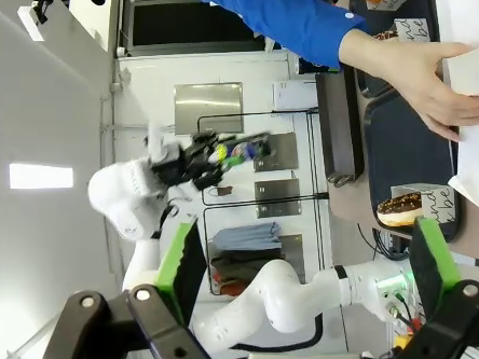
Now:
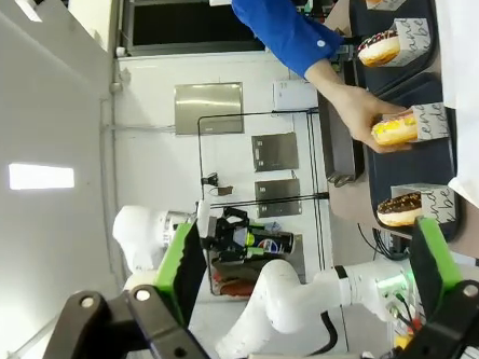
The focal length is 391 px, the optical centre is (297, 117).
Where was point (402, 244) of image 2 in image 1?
[402, 244]
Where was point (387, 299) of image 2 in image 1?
[387, 299]
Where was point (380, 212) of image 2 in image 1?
[380, 213]
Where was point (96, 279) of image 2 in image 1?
[96, 280]
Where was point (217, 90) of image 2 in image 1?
[217, 90]
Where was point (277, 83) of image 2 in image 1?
[277, 83]
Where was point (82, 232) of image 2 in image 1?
[82, 232]
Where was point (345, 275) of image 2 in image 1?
[345, 275]
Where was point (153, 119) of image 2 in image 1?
[153, 118]
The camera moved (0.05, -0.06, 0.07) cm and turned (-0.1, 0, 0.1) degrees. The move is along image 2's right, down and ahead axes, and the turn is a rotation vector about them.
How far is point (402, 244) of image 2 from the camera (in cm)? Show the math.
Same point in image 1: (402, 244)
Lens distortion: too large to triangulate
Depth ~ 98.8 cm
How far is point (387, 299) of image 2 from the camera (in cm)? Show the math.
Same point in image 1: (387, 299)
Lens distortion: too large to triangulate
Depth ~ 97.1 cm
